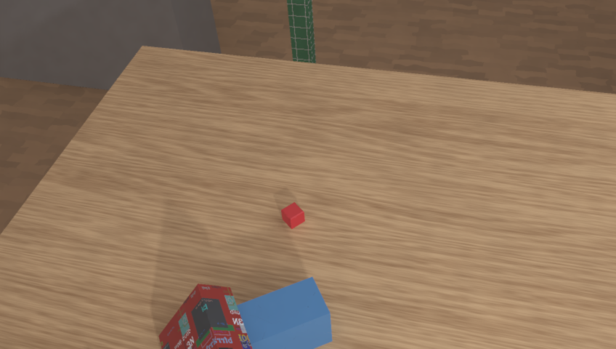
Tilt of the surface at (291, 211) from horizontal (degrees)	0°
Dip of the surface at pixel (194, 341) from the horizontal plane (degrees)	49°
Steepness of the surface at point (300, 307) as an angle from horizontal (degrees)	0°
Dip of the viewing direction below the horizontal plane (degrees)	47°
